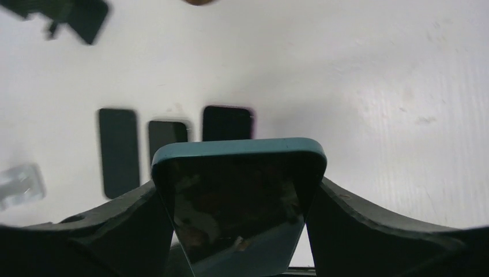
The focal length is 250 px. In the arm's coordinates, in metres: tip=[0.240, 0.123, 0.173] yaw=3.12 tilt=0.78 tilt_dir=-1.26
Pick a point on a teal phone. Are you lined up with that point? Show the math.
Teal phone: pixel (236, 186)
Where the gripper would land, going straight down: (242, 170)
Error right in the image ≈ 0.011 m (measured parallel to the ground, though from here the point appears left of the landing spot)
Error up in the image ≈ 0.004 m
Image right, in the arm's axes = (cos(yaw), sin(yaw)) = (cos(3.12), sin(3.12)) = (-1.000, 0.022)
Image up, in the arm's axes = (-sin(yaw), cos(yaw)) = (-0.022, -1.000)
Move = error right × image right + error up × image up = 0.011 × (-1.000, 0.022) + 0.004 × (-0.022, -1.000) = (-0.011, -0.004) m
Target = tip + move = (0.240, 0.123) + (-0.011, -0.004) = (0.229, 0.119) m
Distance to move = √((-0.011)² + (-0.004)²) = 0.012 m
Lined up (within 0.02 m)? 0.012 < 0.02, so yes
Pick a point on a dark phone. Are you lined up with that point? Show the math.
Dark phone: pixel (167, 132)
Where the gripper would land, going straight down: (242, 170)
Error right in the image ≈ -0.163 m
Error up in the image ≈ -0.002 m
Image right, in the arm's axes = (cos(yaw), sin(yaw)) = (cos(3.12), sin(3.12)) = (-1.000, 0.022)
Image up, in the arm's axes = (-sin(yaw), cos(yaw)) = (-0.022, -1.000)
Move = error right × image right + error up × image up = -0.163 × (-1.000, 0.022) + (-0.002) × (-0.022, -1.000) = (0.163, -0.002) m
Target = tip + move = (0.240, 0.123) + (0.163, -0.002) = (0.403, 0.121) m
Distance to move = √(0.163² + (-0.002)²) = 0.163 m
Lined up (within 0.02 m)? 0.163 ≥ 0.02, so no
